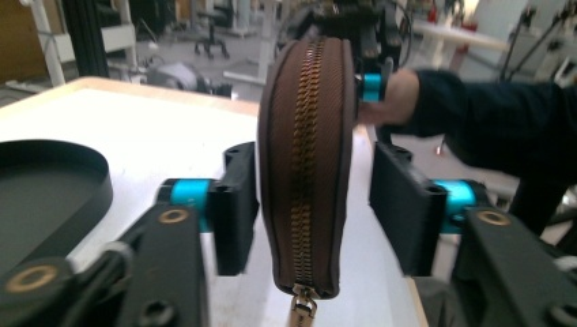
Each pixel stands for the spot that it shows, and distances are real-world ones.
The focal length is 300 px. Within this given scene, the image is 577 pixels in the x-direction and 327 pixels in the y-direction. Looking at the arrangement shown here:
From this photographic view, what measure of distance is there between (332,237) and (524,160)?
1.261 ft

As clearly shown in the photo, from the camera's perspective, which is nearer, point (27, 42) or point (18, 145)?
point (18, 145)

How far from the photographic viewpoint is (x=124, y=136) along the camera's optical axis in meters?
0.396

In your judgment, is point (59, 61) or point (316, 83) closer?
point (316, 83)

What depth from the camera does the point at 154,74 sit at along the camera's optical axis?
6.203 ft

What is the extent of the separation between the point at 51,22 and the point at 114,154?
195.4 centimetres

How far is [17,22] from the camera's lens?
6.156 ft

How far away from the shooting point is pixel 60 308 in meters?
0.050

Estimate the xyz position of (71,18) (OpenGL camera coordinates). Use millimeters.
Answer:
(-790, 528, -1066)

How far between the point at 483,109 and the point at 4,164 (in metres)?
0.511

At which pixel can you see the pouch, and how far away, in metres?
(306,164), 0.084 metres

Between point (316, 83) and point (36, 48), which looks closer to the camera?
point (316, 83)

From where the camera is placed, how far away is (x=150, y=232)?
66 mm

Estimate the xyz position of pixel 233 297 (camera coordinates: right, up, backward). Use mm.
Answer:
(-42, -101, -223)

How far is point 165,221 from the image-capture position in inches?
2.75

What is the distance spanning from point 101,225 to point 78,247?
0.026 meters

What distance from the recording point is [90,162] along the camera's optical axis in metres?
0.311

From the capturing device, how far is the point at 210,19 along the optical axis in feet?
11.358
